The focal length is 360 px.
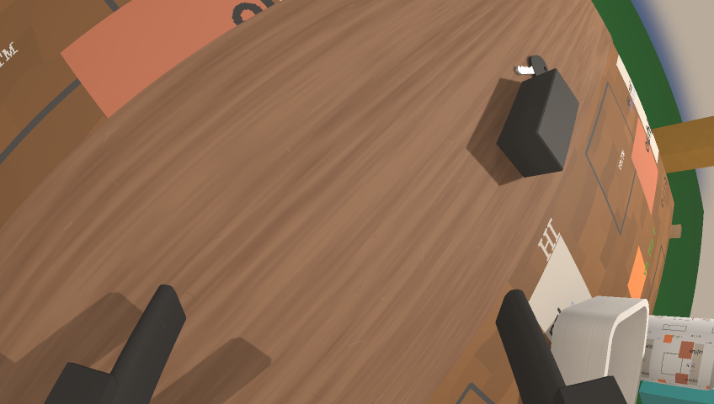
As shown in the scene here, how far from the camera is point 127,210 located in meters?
0.116

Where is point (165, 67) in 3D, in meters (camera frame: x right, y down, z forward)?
(-0.080, -0.056, 0.126)

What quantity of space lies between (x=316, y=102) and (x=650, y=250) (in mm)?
452

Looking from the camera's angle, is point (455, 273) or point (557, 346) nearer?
point (455, 273)

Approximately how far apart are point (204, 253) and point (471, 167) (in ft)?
0.485

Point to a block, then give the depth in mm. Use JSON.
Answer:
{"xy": [540, 124], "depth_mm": 182}

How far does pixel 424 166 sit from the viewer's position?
0.593 feet

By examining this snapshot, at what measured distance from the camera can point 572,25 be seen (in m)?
0.294

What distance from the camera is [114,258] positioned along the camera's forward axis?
0.369 feet

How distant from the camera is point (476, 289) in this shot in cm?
19.1

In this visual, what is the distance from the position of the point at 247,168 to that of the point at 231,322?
6.3cm

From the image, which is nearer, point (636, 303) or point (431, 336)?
point (431, 336)

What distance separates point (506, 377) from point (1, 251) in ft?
0.912

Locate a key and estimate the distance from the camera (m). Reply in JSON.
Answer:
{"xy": [534, 67], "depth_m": 0.237}

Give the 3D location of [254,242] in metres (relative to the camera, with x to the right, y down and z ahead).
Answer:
(-0.041, 0.016, 0.139)

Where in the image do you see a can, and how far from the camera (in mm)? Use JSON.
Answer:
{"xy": [679, 352], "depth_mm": 198}

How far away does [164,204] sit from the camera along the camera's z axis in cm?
12.3

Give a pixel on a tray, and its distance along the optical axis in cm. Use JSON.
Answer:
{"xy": [593, 340], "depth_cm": 19.4}

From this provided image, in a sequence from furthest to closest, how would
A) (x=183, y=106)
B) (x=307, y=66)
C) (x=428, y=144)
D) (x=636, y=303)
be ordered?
(x=636, y=303), (x=428, y=144), (x=307, y=66), (x=183, y=106)

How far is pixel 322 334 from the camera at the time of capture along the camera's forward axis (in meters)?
0.148

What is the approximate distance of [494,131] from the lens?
0.687ft
